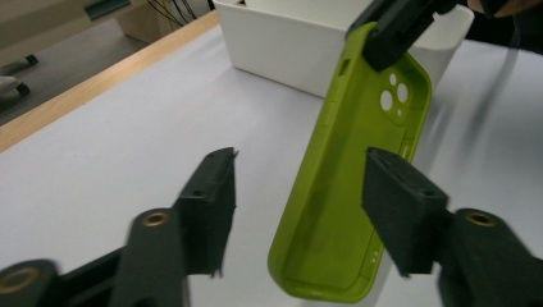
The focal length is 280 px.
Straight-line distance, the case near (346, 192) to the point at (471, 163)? 17.3 centimetres
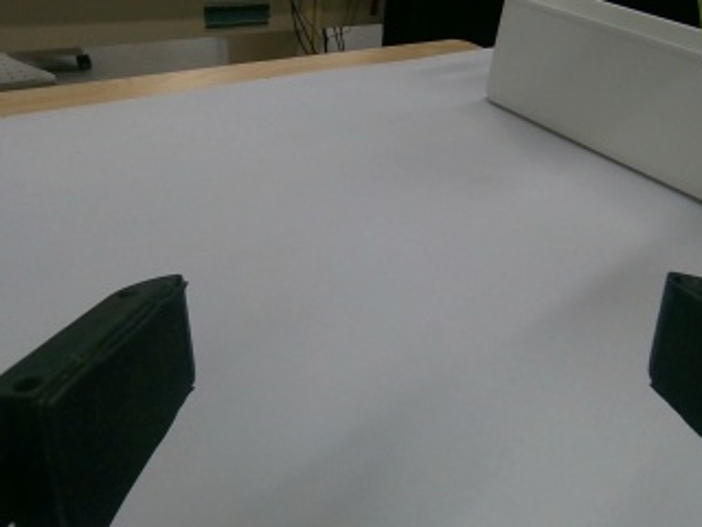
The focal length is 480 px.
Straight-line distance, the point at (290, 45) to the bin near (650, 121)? 158.6 centimetres
